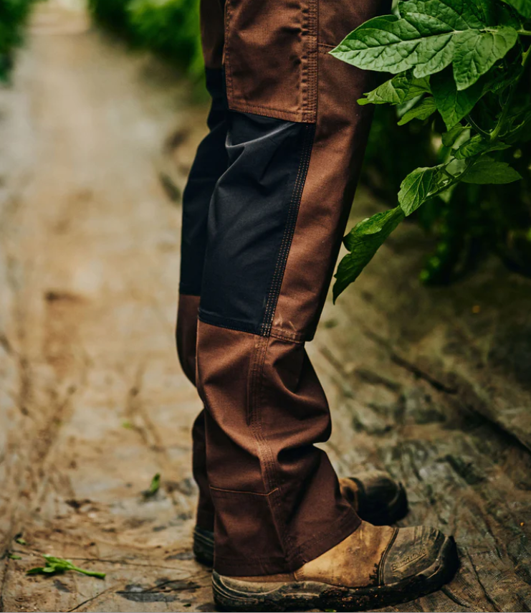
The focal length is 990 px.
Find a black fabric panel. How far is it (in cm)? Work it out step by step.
Location: (203, 187)
Edge pixels: (185, 292), (222, 71)
Apparent size = √((222 − 185)² + (292 − 71)²) = 224 px
Physical size ≈ 29.0 cm
Depth = focal length × physical size ÷ apparent size = 990 × 29.0 ÷ 224 = 128.2 cm
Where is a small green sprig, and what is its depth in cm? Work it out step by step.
Location: (61, 568)
Edge pixels: (29, 570), (104, 573)
Apparent size = √((104 − 29)² + (573 − 570)²) = 75 px
Physical size ≈ 10.0 cm
Depth = focal length × physical size ÷ apparent size = 990 × 10.0 ÷ 75 = 132.0 cm
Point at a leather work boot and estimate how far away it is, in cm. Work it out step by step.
Location: (354, 490)
Edge pixels: (193, 546), (404, 489)
Apparent size = √((404 − 193)² + (546 − 489)²) = 219 px
Physical size ≈ 30.1 cm
Depth = focal length × physical size ÷ apparent size = 990 × 30.1 ÷ 219 = 136.1 cm
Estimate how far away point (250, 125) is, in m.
1.15
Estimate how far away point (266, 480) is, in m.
1.16
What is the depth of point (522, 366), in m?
1.58
